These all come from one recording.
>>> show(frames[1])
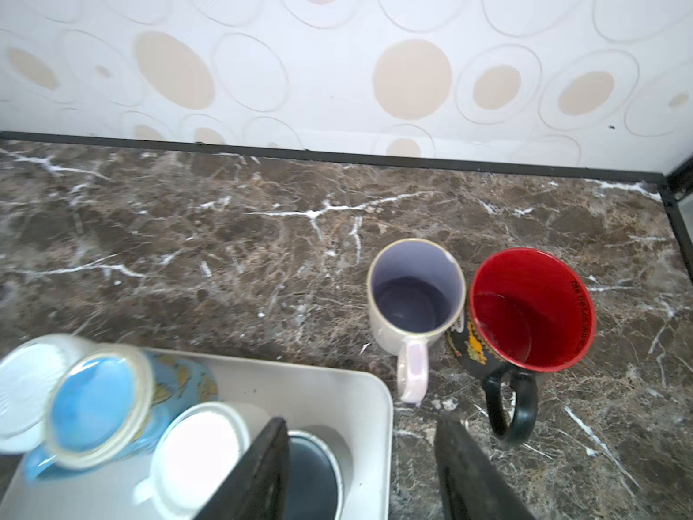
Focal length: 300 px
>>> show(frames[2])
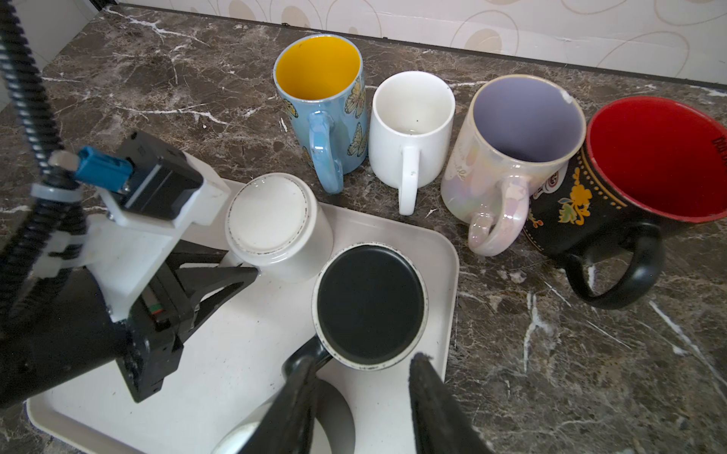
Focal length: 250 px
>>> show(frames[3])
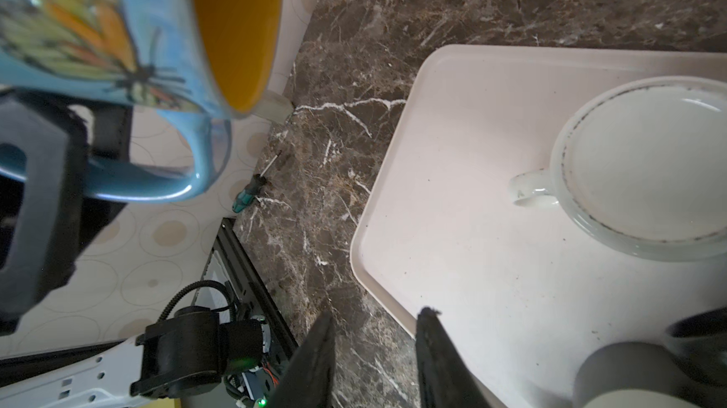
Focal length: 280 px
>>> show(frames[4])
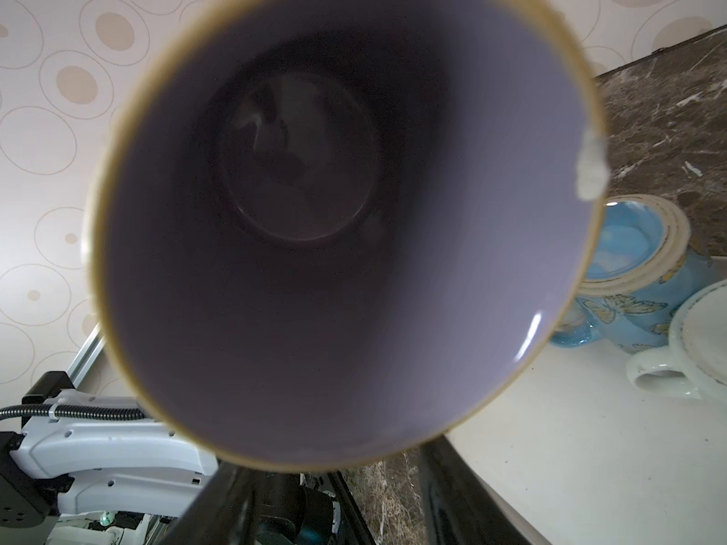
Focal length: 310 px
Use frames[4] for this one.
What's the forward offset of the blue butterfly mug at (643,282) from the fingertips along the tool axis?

Approx. 110 mm

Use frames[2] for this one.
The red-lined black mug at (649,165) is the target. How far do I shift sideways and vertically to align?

Right: 263 mm, then up: 29 mm

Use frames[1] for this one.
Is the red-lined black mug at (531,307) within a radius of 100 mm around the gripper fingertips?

No

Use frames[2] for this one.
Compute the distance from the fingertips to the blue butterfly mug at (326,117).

Approx. 197 mm

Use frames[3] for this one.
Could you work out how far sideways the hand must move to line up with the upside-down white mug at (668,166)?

Right: 132 mm

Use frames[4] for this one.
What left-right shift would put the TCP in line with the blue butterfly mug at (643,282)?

Right: 199 mm

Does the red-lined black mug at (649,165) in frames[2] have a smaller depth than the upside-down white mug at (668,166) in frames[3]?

No

